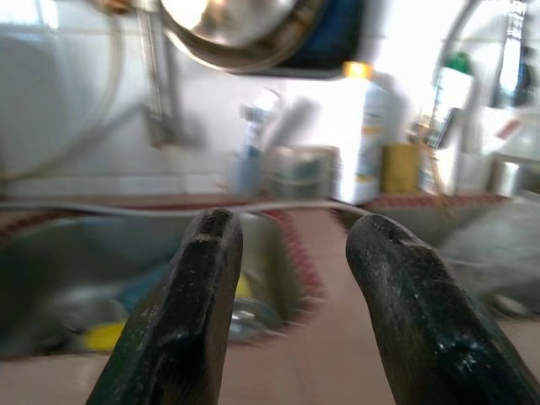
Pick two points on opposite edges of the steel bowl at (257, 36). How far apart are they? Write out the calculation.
True span ~ 22.3 cm
Edges: (168, 36), (308, 36)
Apparent span = 308 - 168 = 140 px
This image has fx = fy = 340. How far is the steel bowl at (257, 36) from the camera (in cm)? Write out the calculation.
Distance = focal length * true span / apparent span = 340 * 22.3 / 140 = 54.2 cm
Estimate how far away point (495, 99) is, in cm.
45.6
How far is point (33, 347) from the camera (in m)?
0.462
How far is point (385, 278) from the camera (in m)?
0.079
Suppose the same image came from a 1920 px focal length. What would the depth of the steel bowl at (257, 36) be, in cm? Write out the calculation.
Distance = focal length * true span / apparent span = 1920 * 22.3 / 140 = 305.8 cm
